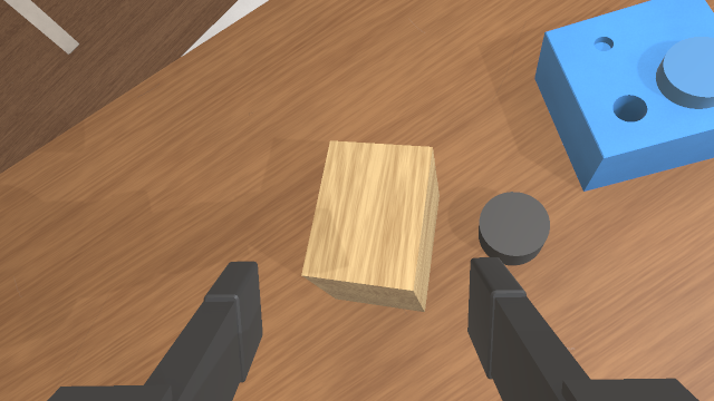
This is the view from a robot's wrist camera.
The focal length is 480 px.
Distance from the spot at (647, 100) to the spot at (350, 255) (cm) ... 16.3
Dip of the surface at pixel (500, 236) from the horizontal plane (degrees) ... 0
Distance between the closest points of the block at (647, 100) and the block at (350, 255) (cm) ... 7.6
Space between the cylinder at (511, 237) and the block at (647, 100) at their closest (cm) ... 3.0
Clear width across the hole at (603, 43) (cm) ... 0.9
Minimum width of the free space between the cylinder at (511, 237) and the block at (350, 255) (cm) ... 2.4
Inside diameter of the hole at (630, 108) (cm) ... 1.5
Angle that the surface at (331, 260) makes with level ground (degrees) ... 0
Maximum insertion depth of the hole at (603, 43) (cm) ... 0.5
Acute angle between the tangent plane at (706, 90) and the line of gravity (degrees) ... 89
